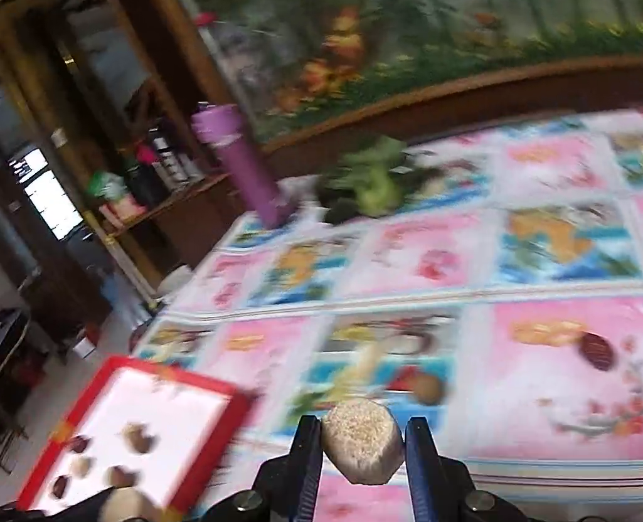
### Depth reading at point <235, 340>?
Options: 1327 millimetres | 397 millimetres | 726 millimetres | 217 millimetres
397 millimetres

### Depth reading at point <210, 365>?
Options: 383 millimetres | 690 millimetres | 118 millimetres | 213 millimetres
383 millimetres

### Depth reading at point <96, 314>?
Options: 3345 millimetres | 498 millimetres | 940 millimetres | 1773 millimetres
3345 millimetres

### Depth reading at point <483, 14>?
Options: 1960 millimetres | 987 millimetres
987 millimetres

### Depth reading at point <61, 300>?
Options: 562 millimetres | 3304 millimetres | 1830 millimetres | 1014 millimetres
3304 millimetres

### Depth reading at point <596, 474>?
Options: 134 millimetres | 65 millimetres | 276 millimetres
134 millimetres

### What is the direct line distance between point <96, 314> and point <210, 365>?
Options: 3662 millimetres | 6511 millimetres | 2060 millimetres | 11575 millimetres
3662 millimetres

